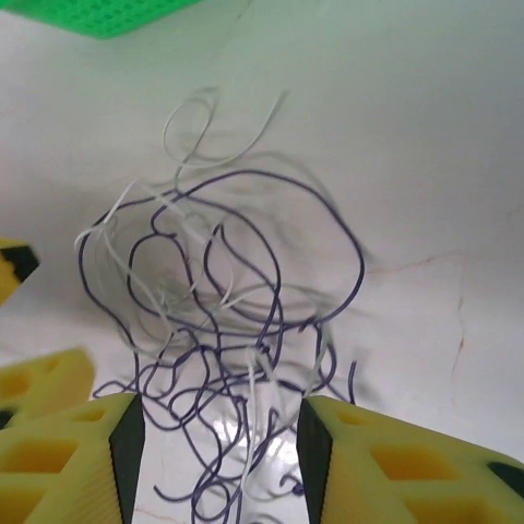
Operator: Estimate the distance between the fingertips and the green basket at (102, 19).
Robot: 217 mm
